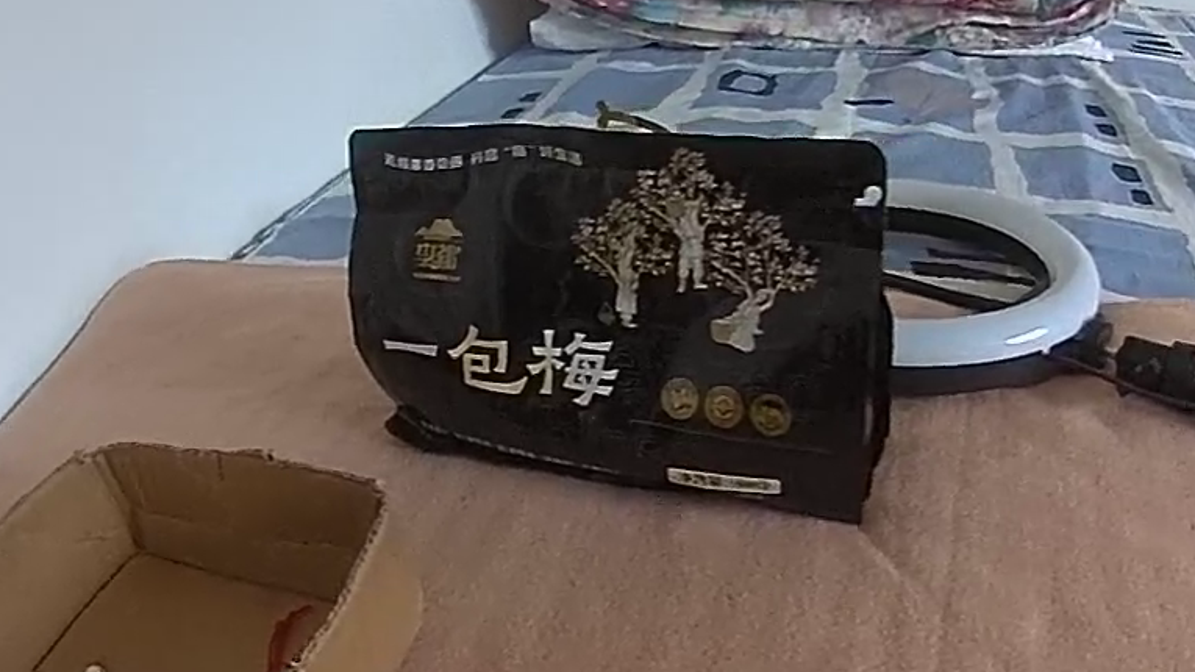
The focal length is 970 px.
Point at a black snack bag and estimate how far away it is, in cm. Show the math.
Location: (641, 308)
Edges: (609, 478), (626, 130)
Span in pixels = sqrt((626 - 609)**2 + (478 - 130)**2) = 348 px
Physical span ~ 14.4 cm
Depth = focal length * physical span / span in pixels = 970 * 14.4 / 348 = 40.1 cm
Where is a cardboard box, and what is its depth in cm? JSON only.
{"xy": [138, 591], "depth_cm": 40.0}
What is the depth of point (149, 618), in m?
0.386
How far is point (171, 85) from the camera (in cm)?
66.7
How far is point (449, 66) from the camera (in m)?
1.049
